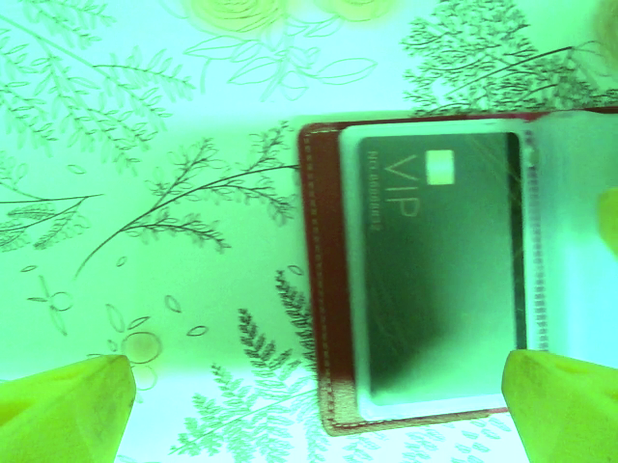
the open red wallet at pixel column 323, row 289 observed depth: 13 cm
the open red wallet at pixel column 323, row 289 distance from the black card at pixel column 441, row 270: 4 cm
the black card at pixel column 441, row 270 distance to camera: 12 cm
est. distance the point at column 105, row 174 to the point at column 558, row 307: 16 cm
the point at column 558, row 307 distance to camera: 13 cm
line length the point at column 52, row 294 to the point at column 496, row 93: 17 cm
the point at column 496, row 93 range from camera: 13 cm
